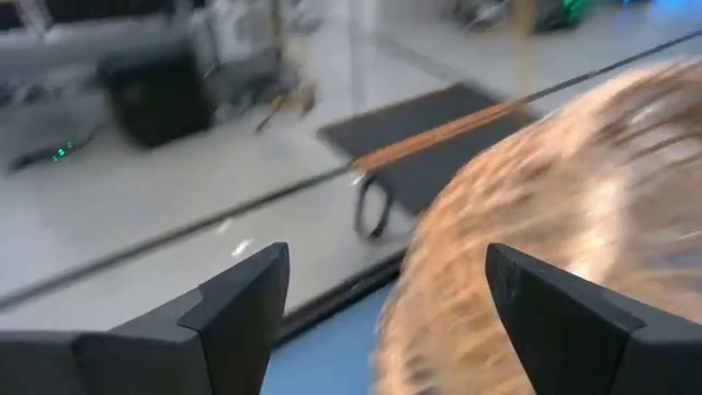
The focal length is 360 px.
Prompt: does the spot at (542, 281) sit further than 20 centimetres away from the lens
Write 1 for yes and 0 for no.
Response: 0

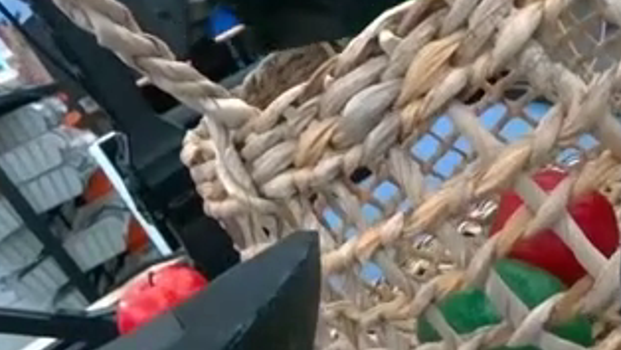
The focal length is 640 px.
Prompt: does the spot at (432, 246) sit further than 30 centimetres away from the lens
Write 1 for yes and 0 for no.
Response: 0

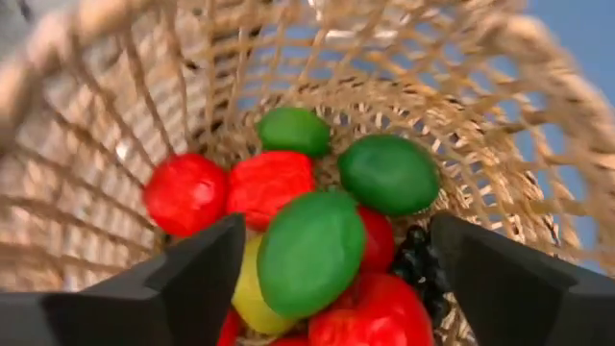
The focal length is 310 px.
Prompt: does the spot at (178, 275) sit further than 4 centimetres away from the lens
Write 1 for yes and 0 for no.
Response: 1

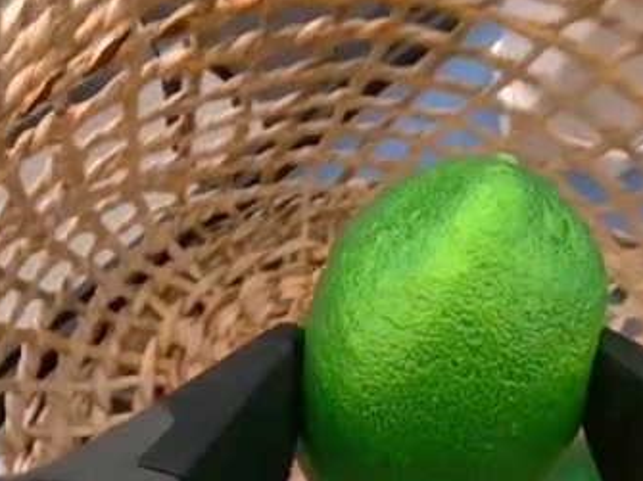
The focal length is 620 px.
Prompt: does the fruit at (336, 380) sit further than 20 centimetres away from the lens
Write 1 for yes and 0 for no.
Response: 0

